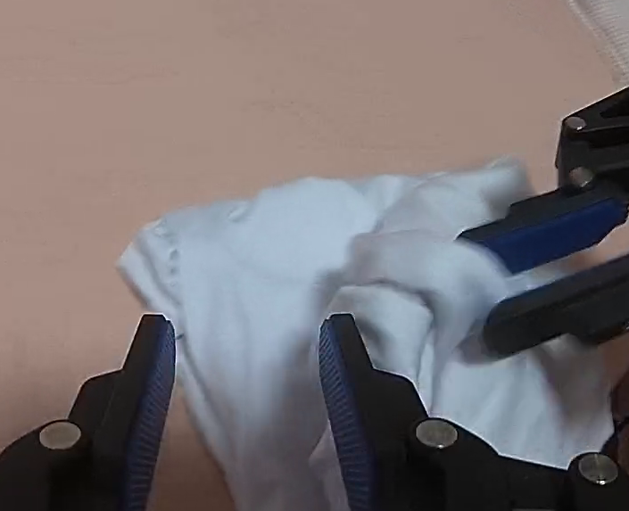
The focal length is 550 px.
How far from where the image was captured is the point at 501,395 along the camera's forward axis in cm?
16.7

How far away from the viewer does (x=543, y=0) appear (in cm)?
47.1

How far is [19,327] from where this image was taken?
15.1 centimetres

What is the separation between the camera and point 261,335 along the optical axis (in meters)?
0.168

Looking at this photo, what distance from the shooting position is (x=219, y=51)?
0.760ft

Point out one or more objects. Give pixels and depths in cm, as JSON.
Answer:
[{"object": "white garment", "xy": [283, 276], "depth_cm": 17.9}, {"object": "pink bed", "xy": [42, 27], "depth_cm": 18.8}]

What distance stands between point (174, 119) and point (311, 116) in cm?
6.8

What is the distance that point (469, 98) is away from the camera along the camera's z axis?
0.322m

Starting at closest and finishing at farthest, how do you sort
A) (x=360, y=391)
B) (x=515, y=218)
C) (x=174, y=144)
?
1. (x=360, y=391)
2. (x=515, y=218)
3. (x=174, y=144)

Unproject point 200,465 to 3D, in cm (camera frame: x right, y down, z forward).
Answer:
(-3.5, 6.8, 16.5)

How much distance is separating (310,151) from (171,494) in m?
0.152

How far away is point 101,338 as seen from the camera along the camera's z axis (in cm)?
16.4

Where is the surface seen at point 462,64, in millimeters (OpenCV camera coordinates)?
(100, -121, 334)

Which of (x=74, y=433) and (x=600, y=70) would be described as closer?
(x=74, y=433)

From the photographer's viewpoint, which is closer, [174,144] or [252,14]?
[174,144]

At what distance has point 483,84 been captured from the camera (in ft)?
1.109

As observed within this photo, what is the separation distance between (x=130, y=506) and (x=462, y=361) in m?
0.110

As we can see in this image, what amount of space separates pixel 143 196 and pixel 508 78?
0.286 metres
